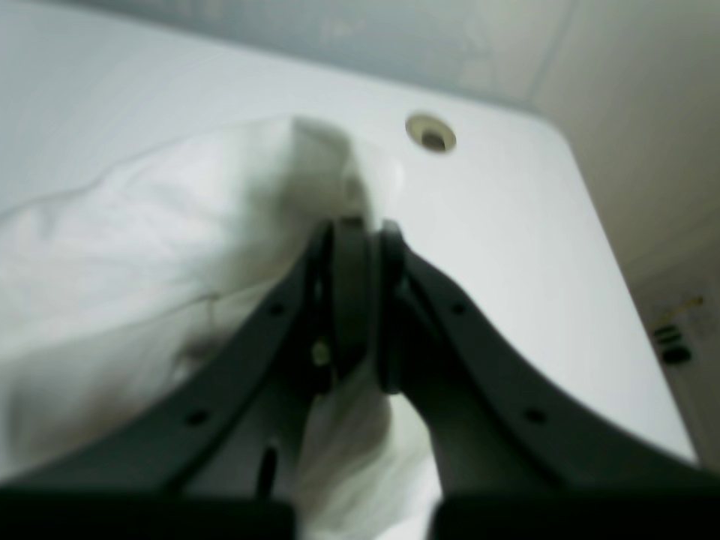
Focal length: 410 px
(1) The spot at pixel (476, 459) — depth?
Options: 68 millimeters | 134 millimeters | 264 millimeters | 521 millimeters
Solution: 68 millimeters
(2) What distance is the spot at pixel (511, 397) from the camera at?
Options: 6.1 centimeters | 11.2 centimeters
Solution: 6.1 centimeters
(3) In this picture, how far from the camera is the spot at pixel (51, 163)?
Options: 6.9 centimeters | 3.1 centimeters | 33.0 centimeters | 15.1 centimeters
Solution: 33.0 centimeters
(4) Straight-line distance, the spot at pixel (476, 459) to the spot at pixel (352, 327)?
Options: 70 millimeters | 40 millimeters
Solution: 40 millimeters
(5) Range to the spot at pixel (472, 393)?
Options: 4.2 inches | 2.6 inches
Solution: 2.6 inches
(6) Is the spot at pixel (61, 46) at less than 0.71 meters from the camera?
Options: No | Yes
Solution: Yes
